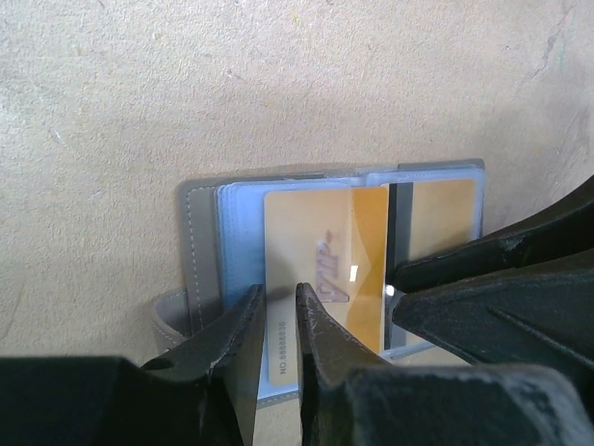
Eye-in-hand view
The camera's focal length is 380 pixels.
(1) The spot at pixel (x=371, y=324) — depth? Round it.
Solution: Its depth is about 17 centimeters.
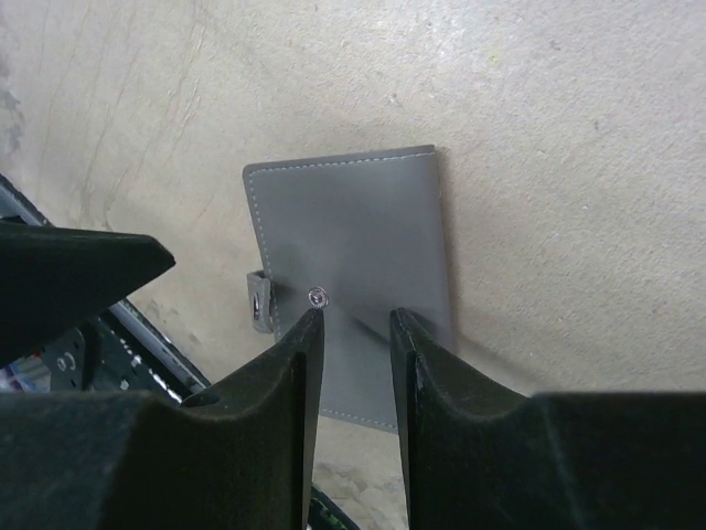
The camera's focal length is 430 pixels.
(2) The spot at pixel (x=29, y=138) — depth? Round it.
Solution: Its depth is about 28 centimeters.
